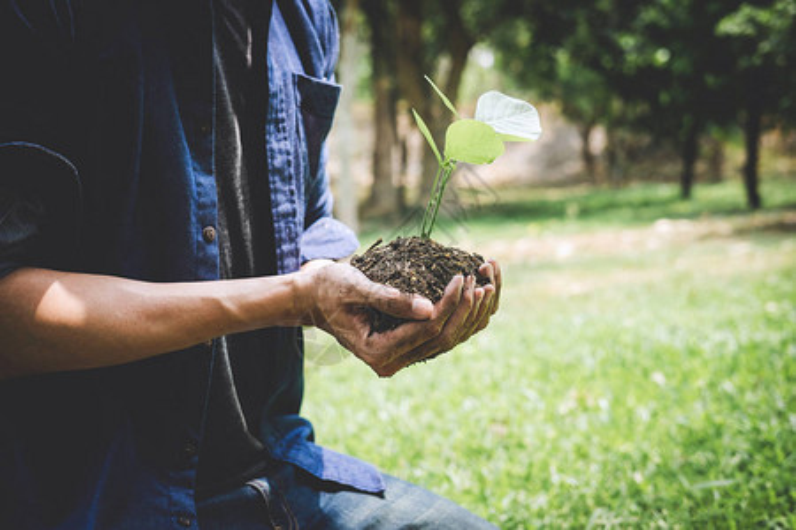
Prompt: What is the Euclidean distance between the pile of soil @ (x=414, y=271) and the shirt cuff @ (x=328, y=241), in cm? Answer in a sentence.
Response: Taking depth into account, the pile of soil @ (x=414, y=271) and the shirt cuff @ (x=328, y=241) are 15.2 cm apart.

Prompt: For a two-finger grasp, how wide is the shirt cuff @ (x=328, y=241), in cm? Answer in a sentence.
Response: To grasp the shirt cuff @ (x=328, y=241), the gripper must open about 5.7 cm.

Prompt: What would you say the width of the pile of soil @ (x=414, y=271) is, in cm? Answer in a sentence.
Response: The width across the pile of soil @ (x=414, y=271) works out to 10.5 cm.

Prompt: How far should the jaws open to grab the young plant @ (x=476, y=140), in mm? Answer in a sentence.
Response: To fit around the young plant @ (x=476, y=140), the fingers should spread 95 mm.

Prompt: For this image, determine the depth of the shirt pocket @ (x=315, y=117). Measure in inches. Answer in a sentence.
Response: The distance from the camera to the shirt pocket @ (x=315, y=117) is 35.8 in.

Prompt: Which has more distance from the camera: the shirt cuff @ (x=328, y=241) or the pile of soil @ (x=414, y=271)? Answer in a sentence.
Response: Of the pile of soil @ (x=414, y=271) and the shirt cuff @ (x=328, y=241), the more distant from the viewpoint is the shirt cuff.

